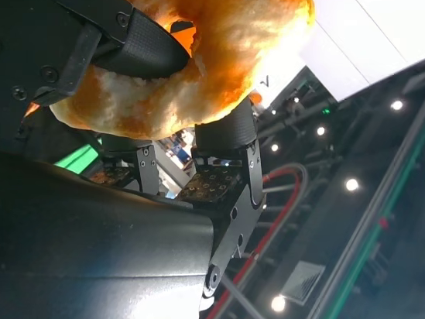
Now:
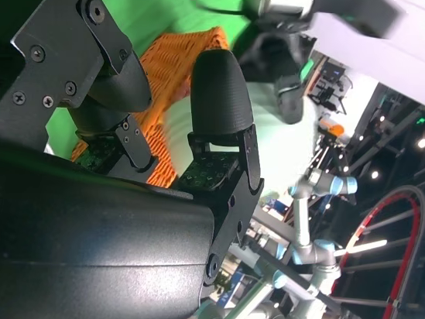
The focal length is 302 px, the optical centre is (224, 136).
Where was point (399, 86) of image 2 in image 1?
[321, 74]
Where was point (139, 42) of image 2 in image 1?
out of view
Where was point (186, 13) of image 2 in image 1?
out of view
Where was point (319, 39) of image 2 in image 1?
hidden
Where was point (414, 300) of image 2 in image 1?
[272, 256]
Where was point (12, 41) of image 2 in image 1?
moved
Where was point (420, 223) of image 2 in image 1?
[297, 196]
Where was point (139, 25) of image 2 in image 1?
out of view
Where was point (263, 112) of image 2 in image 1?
hidden
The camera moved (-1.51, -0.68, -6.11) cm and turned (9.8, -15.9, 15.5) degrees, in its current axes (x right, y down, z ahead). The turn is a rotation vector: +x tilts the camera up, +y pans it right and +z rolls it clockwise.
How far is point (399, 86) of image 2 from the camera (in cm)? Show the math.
Same point in image 1: (321, 74)
Lens distortion: small
Without the rotation = (321, 74) rotated by (-9.8, 15.9, -15.5) degrees = (403, 84)
Disparity in x = 403 - 399 = 4 px, too small to triangulate
Depth by eye ≈ 257.4 cm
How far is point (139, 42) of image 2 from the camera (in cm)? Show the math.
Same point in image 1: out of view, so can't triangulate
Depth by eye ≈ 41.4 cm
